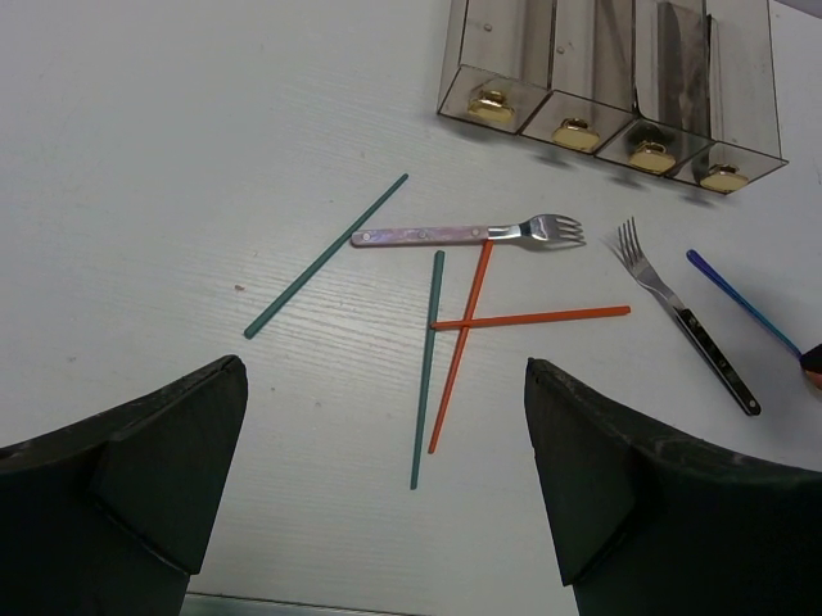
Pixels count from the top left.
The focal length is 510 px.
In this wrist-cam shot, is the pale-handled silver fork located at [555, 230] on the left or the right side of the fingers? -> Right.
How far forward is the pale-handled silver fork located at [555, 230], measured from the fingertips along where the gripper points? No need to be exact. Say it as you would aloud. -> Ten inches.
